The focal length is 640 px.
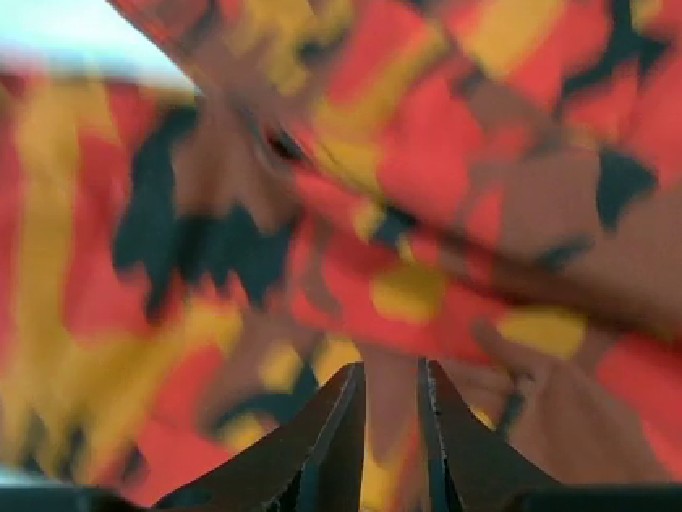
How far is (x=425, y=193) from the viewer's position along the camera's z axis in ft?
0.87

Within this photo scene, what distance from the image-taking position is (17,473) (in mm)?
340

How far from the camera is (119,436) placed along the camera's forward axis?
33.1 centimetres

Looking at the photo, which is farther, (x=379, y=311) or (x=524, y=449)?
(x=379, y=311)

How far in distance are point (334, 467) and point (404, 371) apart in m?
0.20

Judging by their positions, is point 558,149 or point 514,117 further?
point 514,117

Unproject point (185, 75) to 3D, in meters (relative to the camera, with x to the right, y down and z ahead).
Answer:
(-0.100, -0.117, 0.436)

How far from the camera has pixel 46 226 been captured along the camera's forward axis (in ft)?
1.30

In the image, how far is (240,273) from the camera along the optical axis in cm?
34.7

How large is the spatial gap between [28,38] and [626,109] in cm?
43.8

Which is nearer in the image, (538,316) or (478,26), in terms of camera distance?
(538,316)

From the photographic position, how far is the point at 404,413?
0.28 meters

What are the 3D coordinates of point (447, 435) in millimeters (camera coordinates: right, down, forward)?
(16, 27, 96)

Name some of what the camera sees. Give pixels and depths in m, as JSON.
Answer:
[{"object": "trousers", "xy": [540, 112], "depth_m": 0.317}]

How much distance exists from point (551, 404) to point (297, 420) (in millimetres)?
177

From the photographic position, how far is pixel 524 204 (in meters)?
0.24

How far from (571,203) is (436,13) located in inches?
6.37

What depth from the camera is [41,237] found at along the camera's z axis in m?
0.39
